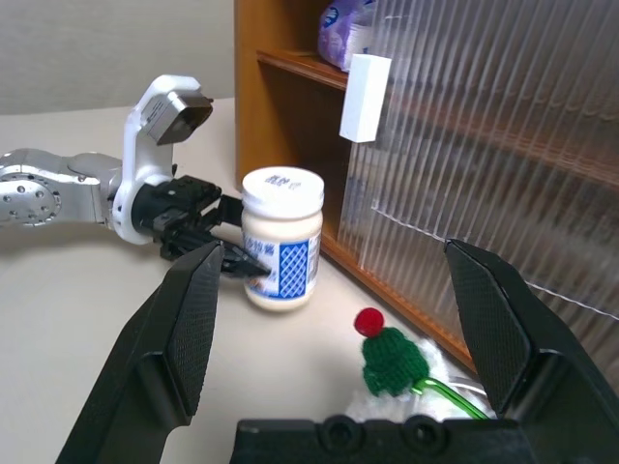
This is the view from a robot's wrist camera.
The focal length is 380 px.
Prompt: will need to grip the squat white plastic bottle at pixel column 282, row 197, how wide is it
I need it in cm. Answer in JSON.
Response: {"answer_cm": 5.3}

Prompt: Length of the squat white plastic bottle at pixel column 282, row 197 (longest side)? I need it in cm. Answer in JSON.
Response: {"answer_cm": 10.6}

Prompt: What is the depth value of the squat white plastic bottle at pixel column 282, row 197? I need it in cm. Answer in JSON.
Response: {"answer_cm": 24.6}

